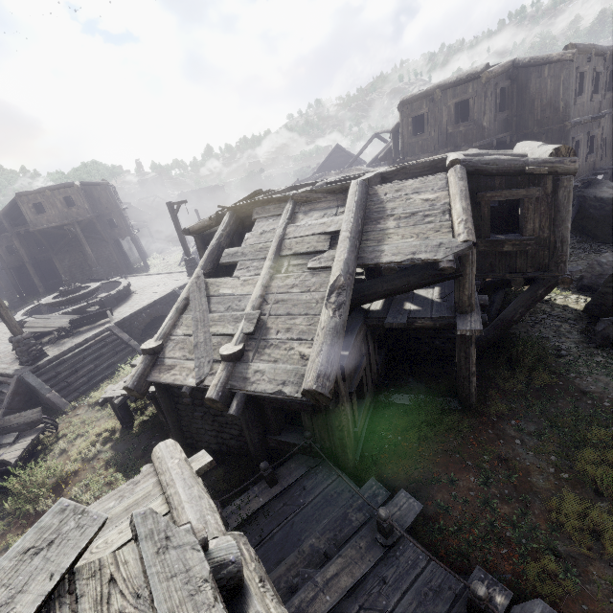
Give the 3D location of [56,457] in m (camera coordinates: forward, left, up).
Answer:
(9.41, 7.69, -4.63)

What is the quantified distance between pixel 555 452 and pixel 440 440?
222 centimetres

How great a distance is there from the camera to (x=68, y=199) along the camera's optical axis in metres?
33.0

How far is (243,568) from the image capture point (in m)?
2.68

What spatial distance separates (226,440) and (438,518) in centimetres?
510

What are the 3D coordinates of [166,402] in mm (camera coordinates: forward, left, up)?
(8109, 3713, -2547)

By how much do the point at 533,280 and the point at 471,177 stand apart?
11.1 feet

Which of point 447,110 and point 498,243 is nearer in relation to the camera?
point 498,243

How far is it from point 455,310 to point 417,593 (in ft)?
17.0

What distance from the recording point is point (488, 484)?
615 centimetres

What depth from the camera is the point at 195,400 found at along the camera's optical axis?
309 inches

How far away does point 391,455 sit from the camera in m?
7.20

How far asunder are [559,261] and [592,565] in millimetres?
6245

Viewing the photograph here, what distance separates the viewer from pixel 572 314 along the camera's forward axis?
35.1 feet

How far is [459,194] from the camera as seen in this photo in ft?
22.7

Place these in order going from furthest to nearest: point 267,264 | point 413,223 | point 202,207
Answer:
point 202,207 > point 267,264 > point 413,223

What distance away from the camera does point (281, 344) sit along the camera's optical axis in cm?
644

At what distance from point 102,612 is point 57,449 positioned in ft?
34.6

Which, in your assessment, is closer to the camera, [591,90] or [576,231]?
[591,90]

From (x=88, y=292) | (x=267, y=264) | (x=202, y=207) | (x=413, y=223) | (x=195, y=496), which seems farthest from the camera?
(x=202, y=207)

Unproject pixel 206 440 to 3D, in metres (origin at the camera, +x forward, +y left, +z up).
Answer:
(8.31, 2.71, -3.62)

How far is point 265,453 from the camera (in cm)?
758

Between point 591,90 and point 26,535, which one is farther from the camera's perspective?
point 591,90
